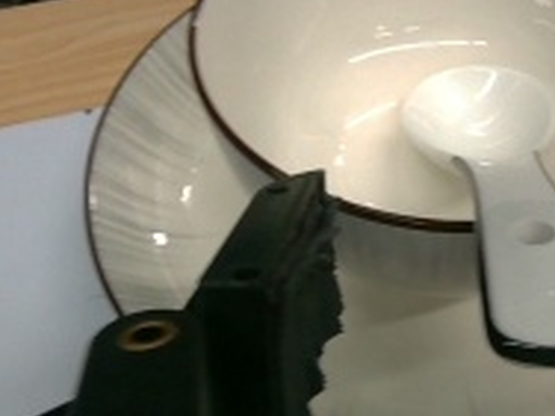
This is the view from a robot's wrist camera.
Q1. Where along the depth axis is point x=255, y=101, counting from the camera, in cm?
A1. It's about 16.0cm away.

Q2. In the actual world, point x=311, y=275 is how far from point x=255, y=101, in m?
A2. They're about 0.085m apart.

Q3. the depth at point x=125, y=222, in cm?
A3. 17.3cm, roughly.

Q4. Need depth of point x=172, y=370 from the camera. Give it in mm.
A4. Close to 66mm.

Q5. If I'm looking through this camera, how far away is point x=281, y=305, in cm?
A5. Close to 7.3cm.

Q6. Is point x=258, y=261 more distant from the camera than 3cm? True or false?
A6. True.

